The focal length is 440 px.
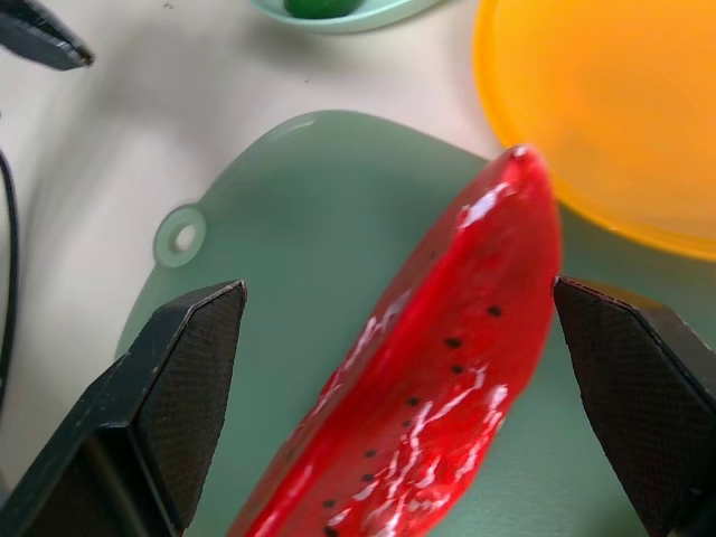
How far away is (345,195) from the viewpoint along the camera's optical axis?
21.4cm

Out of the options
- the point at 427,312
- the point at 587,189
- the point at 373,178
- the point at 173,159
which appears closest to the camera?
the point at 427,312

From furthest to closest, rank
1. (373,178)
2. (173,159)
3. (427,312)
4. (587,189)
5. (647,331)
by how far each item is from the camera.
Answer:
1. (173,159)
2. (373,178)
3. (587,189)
4. (427,312)
5. (647,331)

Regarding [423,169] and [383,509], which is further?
[423,169]

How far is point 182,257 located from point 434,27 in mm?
178

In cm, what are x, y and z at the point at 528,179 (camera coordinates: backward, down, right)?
(-11.8, -2.4, 4.7)

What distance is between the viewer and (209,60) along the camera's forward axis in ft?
0.894

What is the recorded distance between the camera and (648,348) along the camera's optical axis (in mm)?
66

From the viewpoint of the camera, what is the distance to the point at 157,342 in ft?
0.218

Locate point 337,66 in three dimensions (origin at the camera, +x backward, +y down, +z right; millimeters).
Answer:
(-236, -108, -8)

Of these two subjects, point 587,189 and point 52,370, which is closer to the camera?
point 587,189

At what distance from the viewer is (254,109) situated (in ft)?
0.823

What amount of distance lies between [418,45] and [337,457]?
0.199m

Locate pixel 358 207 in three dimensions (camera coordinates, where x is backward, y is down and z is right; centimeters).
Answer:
(-21.0, -2.8, 0.3)

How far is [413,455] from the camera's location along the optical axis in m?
0.131

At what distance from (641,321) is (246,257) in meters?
0.186

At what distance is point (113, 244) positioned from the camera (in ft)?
0.859

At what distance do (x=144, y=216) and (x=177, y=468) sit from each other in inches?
8.85

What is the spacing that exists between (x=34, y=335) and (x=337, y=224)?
0.205 m

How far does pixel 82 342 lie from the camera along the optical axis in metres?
0.252

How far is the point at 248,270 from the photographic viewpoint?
0.731 feet

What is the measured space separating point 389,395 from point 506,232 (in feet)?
0.174
